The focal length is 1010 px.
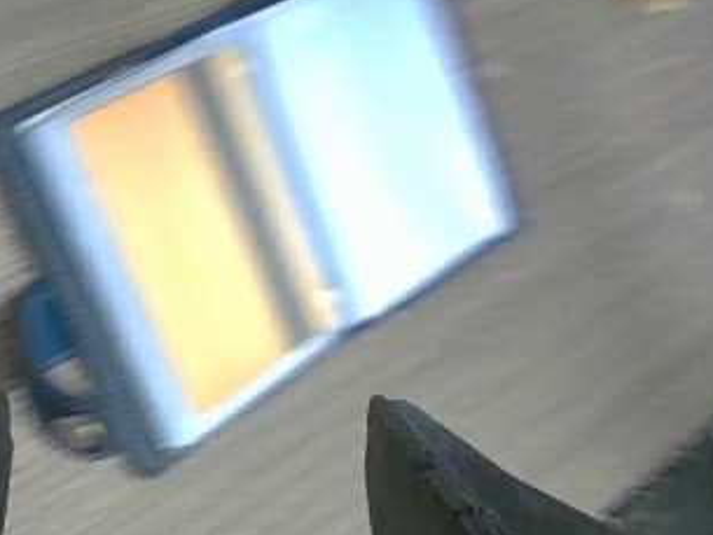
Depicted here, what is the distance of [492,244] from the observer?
335 mm

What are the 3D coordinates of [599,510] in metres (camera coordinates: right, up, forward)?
(0.090, -0.093, 0.401)

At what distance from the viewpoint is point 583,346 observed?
1.285 ft

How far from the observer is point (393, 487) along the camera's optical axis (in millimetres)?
124

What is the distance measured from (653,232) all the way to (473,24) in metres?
0.125

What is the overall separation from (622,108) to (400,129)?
13.0 centimetres

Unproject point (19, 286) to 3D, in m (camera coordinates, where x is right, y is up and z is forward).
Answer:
(-0.084, -0.005, 0.242)

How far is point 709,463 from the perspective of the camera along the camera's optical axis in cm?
45.1

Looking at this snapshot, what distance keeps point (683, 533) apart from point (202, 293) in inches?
10.44

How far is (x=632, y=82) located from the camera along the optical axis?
40.7 centimetres

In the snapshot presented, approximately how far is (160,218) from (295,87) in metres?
0.057

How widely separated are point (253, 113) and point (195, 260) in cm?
4.4

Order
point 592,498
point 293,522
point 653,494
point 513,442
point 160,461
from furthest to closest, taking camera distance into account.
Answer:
point 653,494, point 592,498, point 513,442, point 293,522, point 160,461

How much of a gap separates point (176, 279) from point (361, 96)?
0.080m

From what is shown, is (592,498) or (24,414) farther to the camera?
(592,498)

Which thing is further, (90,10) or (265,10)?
(265,10)

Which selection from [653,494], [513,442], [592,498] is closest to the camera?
[513,442]

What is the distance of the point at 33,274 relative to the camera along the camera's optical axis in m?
0.244

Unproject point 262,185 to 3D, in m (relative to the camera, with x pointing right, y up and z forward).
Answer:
(-0.027, 0.022, 0.278)

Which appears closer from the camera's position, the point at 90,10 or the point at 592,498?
the point at 90,10

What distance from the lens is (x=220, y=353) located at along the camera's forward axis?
0.887ft

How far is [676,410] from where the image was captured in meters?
0.433

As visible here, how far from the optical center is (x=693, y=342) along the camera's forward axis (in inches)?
17.31
